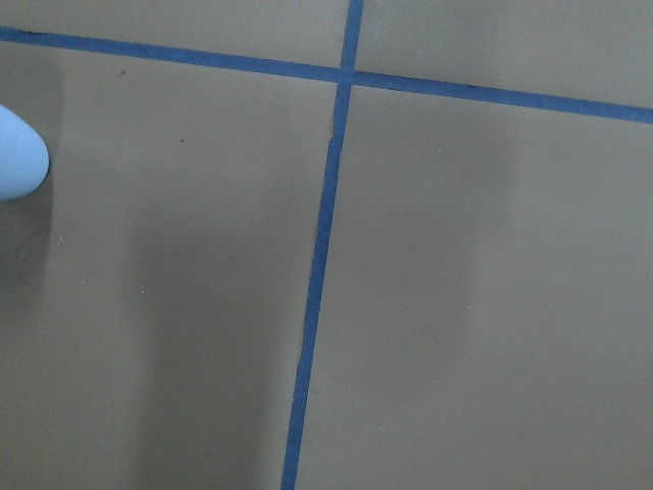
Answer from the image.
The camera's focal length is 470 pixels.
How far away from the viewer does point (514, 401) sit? 33.5 cm
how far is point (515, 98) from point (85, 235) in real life 32.3 cm
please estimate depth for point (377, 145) 33.6 cm
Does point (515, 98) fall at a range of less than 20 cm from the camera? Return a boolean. false
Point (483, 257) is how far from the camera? 33.5 cm
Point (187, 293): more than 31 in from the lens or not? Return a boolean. false
